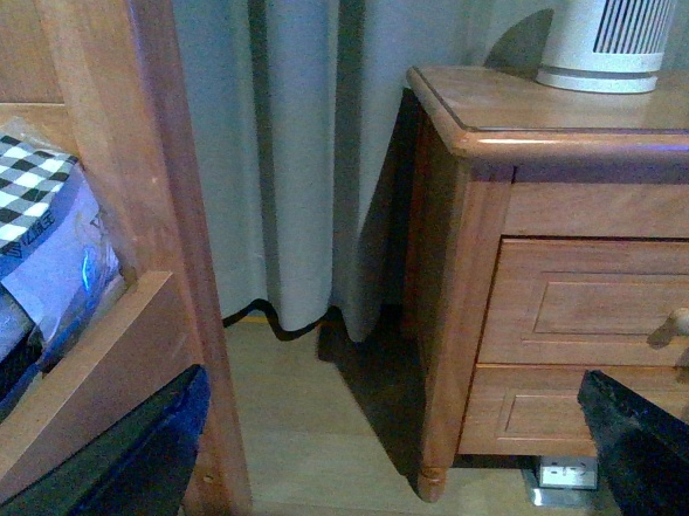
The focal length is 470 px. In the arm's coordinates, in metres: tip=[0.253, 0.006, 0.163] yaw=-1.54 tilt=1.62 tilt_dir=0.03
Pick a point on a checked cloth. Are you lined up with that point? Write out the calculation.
Checked cloth: at (23, 188)
Going straight down, the gripper lands: below the image
Error right in the image ≈ -0.196 m
Error up in the image ≈ 0.181 m
Image right, in the arm's axes = (cos(yaw), sin(yaw)) = (cos(-1.54), sin(-1.54)) = (0.031, -1.000)
Image up, in the arm's axes = (-sin(yaw), cos(yaw)) = (1.000, 0.031)
Move = error right · image right + error up · image up = -0.196 · (0.031, -1.000) + 0.181 · (1.000, 0.031) = (0.175, 0.202) m
Goal = tip + move = (0.253, 0.006) + (0.175, 0.202) = (0.428, 0.208) m
Distance to move = √(0.175² + 0.202²) = 0.267 m
Lined up (within 0.02 m)? 0.267 ≥ 0.02, so no
